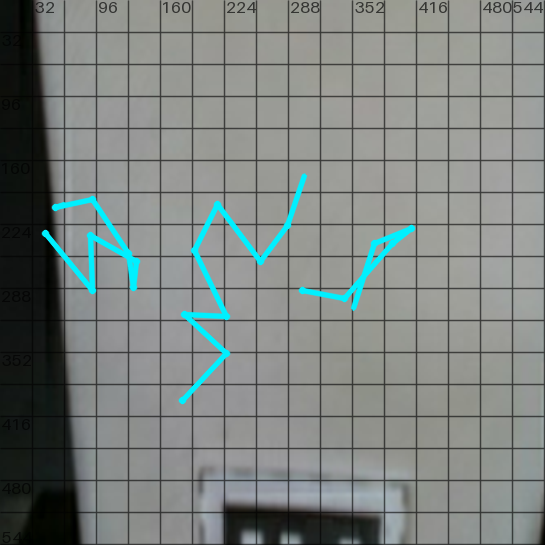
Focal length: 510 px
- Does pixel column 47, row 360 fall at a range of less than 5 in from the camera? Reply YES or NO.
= NO
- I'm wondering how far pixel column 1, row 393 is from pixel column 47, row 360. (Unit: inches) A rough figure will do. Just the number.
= 1
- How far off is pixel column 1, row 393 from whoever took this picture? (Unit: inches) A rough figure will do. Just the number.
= 9
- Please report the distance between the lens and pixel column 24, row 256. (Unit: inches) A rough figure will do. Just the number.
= 9
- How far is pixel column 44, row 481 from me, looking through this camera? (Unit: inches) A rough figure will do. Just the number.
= 10
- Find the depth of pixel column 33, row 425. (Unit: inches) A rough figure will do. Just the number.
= 9
